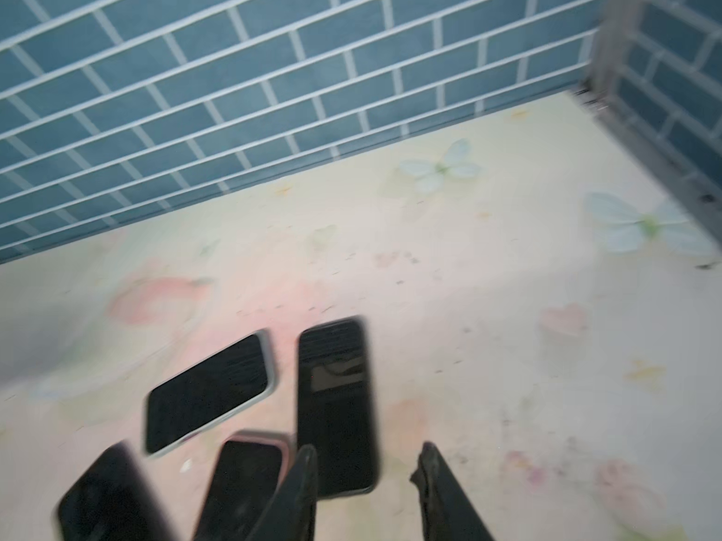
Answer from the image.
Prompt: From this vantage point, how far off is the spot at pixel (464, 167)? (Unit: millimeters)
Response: 443 millimeters

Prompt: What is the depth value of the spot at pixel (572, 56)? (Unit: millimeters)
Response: 483 millimeters

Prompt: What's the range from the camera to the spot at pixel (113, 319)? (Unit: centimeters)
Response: 45.2 centimeters

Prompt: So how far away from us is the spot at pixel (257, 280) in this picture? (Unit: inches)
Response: 16.6 inches

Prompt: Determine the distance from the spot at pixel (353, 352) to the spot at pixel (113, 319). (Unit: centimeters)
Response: 37.6 centimeters

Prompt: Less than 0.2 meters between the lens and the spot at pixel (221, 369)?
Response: no

